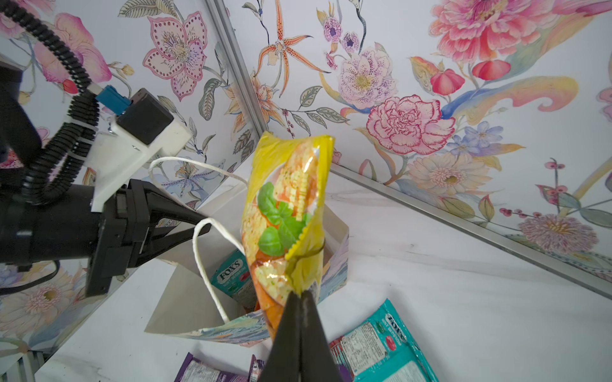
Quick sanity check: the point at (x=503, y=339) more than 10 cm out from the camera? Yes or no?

yes

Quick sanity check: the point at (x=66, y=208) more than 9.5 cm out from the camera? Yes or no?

yes

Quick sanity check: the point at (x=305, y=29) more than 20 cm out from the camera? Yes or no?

yes

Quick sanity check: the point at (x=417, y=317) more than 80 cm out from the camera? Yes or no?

no

